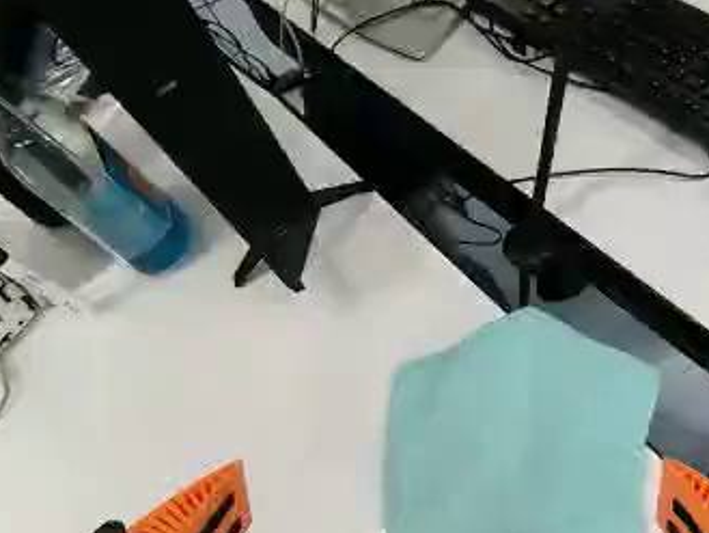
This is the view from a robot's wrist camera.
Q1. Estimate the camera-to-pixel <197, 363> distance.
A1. 0.469 m

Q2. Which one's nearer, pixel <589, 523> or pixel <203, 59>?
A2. Pixel <589, 523>

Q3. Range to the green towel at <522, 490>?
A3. 0.302 m

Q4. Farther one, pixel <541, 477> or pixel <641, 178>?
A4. Pixel <641, 178>

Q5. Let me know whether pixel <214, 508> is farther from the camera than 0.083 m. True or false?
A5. True

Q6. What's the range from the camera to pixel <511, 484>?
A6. 0.307 m

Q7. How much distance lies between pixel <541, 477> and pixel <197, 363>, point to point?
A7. 0.308 m

